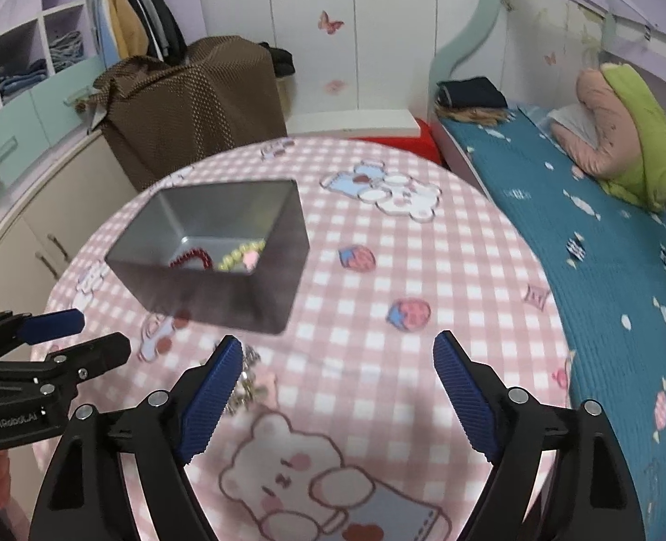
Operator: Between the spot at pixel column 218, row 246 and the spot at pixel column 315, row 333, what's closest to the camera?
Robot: spot at pixel column 315, row 333
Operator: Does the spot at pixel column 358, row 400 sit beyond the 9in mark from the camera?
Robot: No
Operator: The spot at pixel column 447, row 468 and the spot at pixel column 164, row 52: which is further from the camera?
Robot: spot at pixel column 164, row 52
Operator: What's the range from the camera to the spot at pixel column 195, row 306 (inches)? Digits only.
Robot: 8
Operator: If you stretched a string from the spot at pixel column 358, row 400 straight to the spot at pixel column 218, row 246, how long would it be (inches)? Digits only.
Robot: 8
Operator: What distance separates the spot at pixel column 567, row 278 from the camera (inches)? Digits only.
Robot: 21
